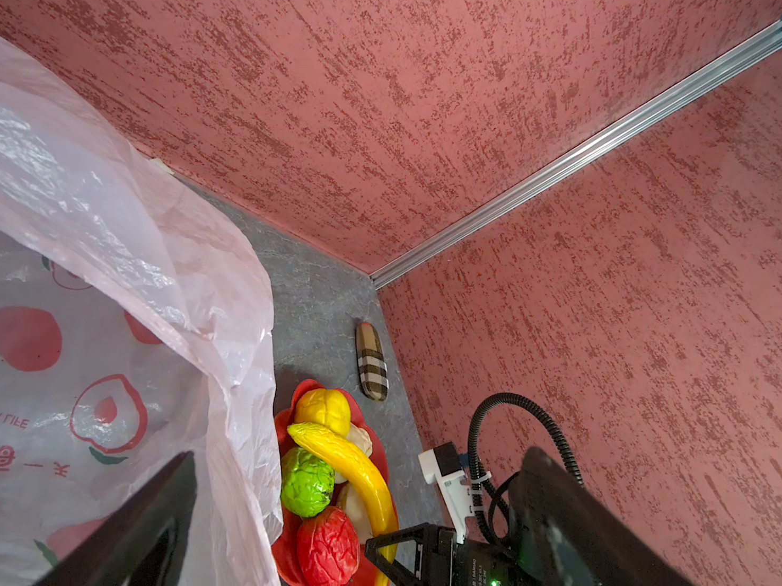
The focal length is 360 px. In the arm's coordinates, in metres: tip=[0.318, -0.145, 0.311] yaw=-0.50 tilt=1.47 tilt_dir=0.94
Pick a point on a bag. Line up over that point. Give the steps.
Bag: pixel (28, 399)
Where the gripper would land: below the picture
Error right in the picture ≈ -0.039 m
Error up in the picture ≈ 0.122 m
Picture right, in the arm's axes = (cos(yaw), sin(yaw)) = (cos(-0.50), sin(-0.50)) = (0.878, -0.479)
Picture up, in the arm's axes = (-sin(yaw), cos(yaw)) = (0.479, 0.878)
Move = error right × picture right + error up × picture up = -0.039 × (0.878, -0.479) + 0.122 × (0.479, 0.878) = (0.024, 0.126) m
Target = tip + move = (0.318, -0.145) + (0.024, 0.126) = (0.342, -0.019) m
Length of the move = √(0.024² + 0.126²) = 0.128 m
Already lined up (within 0.02 m)? 0.128 ≥ 0.02, so no
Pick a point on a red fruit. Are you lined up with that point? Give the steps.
Red fruit: pixel (325, 538)
Where the gripper would land: below the picture
Error right in the picture ≈ 0.263 m
Error up in the picture ≈ 0.102 m
Picture right, in the arm's axes = (cos(yaw), sin(yaw)) = (cos(-0.50), sin(-0.50)) = (0.878, -0.479)
Picture up, in the arm's axes = (-sin(yaw), cos(yaw)) = (0.479, 0.878)
Move = error right × picture right + error up × picture up = 0.263 × (0.878, -0.479) + 0.102 × (0.479, 0.878) = (0.280, -0.036) m
Target = tip + move = (0.318, -0.145) + (0.280, -0.036) = (0.598, -0.181) m
Length of the move = √(0.280² + (-0.036)²) = 0.282 m
Lined up (within 0.02 m)? 0.282 ≥ 0.02, so no
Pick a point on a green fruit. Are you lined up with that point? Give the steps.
Green fruit: pixel (307, 474)
Where the gripper would land: below the picture
Error right in the picture ≈ 0.224 m
Error up in the picture ≈ 0.150 m
Picture right, in the arm's axes = (cos(yaw), sin(yaw)) = (cos(-0.50), sin(-0.50)) = (0.878, -0.479)
Picture up, in the arm's axes = (-sin(yaw), cos(yaw)) = (0.479, 0.878)
Move = error right × picture right + error up × picture up = 0.224 × (0.878, -0.479) + 0.150 × (0.479, 0.878) = (0.269, 0.024) m
Target = tip + move = (0.318, -0.145) + (0.269, 0.024) = (0.587, -0.121) m
Length of the move = √(0.269² + 0.024²) = 0.270 m
Lined up (within 0.02 m)? 0.270 ≥ 0.02, so no
